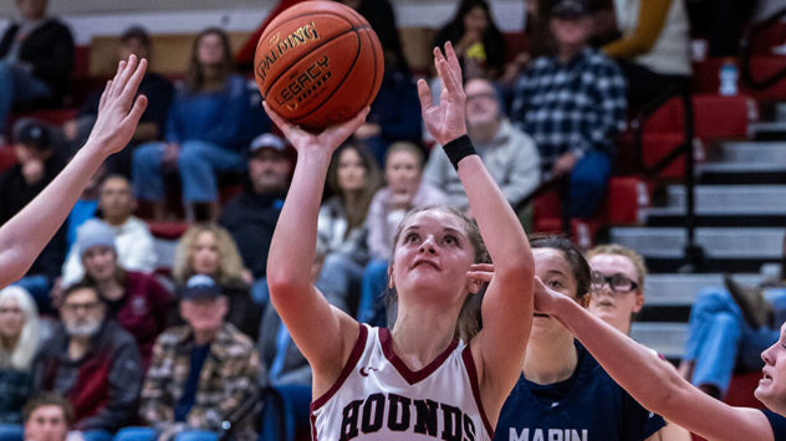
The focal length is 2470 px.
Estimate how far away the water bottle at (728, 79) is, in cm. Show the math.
Edge pixels: (728, 58), (728, 96)
Real size ≈ 23.9 cm
Size in the image = 96 − 58 = 38 px
Distance = focal length × real size / size in the image = 2470 × 23.9 / 38 = 1553.5 cm
